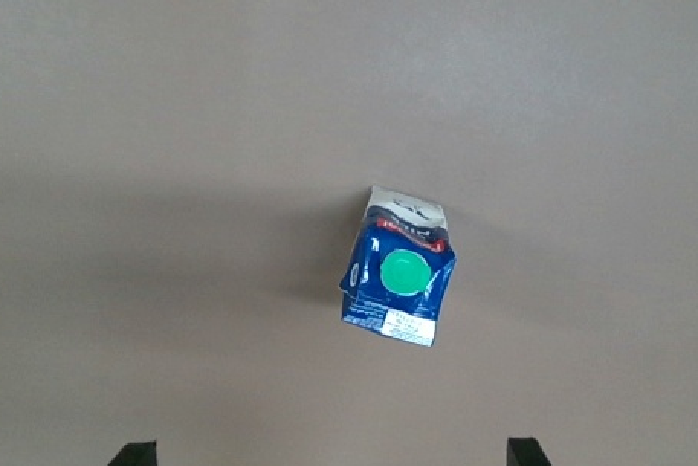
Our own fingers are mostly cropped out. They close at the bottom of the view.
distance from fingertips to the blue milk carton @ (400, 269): 259 millimeters
